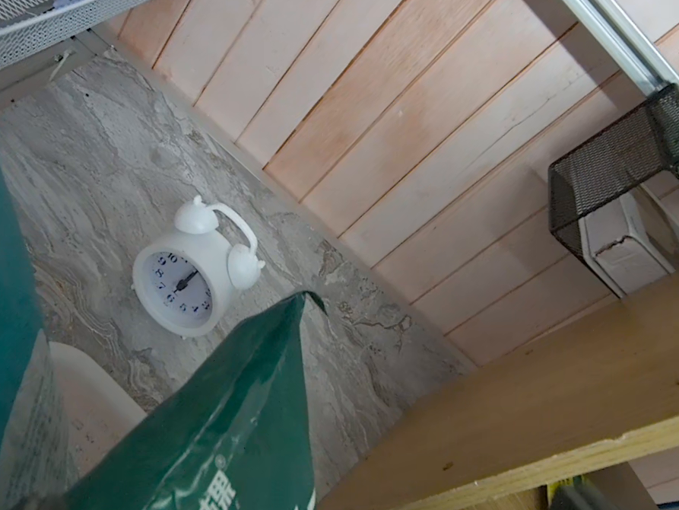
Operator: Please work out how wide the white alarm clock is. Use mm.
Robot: 73 millimetres
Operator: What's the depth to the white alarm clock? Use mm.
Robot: 422 millimetres
